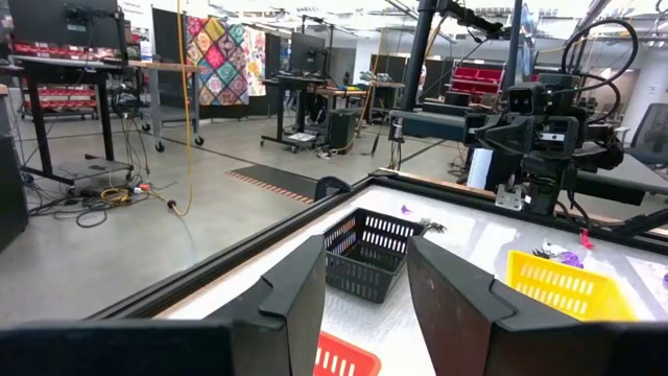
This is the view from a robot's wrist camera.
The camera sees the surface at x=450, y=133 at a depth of 1.09 m.
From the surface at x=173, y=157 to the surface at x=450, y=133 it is 3.70 m.
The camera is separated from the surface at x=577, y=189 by 0.94 m.
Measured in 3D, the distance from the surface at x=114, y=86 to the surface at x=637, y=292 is 4.45 m.
